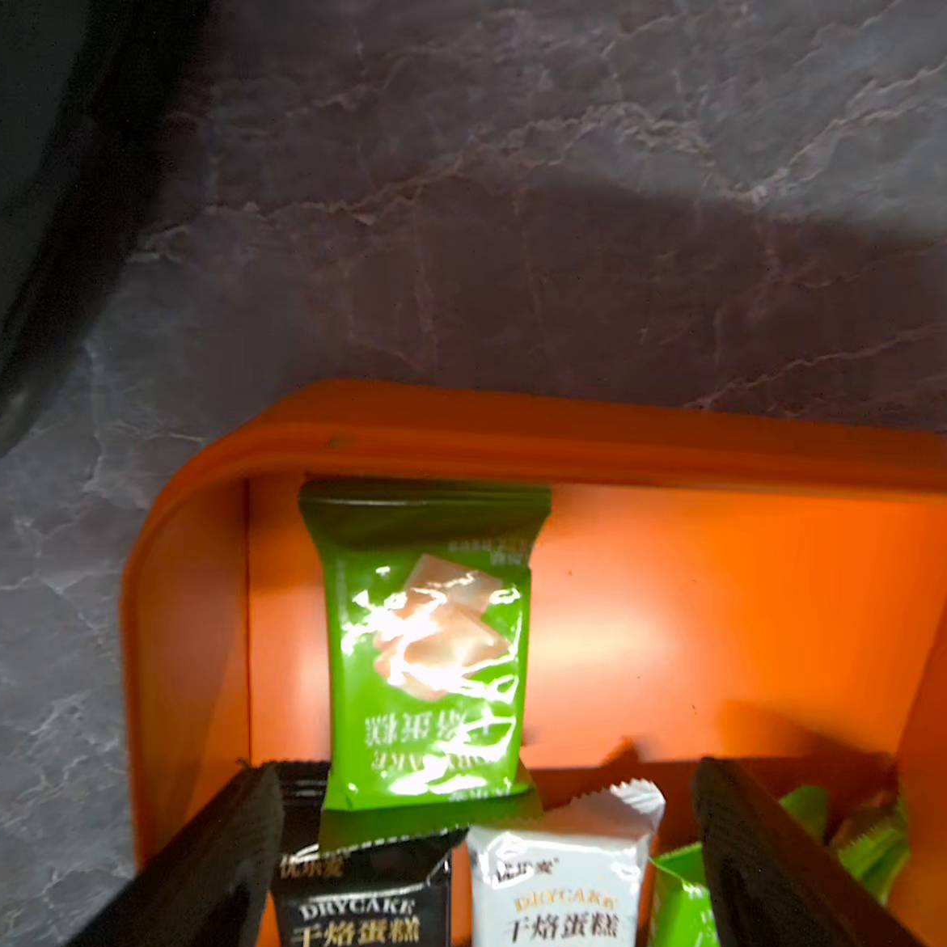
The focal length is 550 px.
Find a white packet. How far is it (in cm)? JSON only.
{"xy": [555, 867], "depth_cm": 14.1}
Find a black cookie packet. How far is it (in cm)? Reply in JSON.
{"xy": [361, 907], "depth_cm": 13.3}
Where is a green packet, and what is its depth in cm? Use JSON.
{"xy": [426, 547], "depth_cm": 11.2}
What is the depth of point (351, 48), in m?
0.10
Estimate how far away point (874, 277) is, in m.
0.13
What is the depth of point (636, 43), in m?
0.11
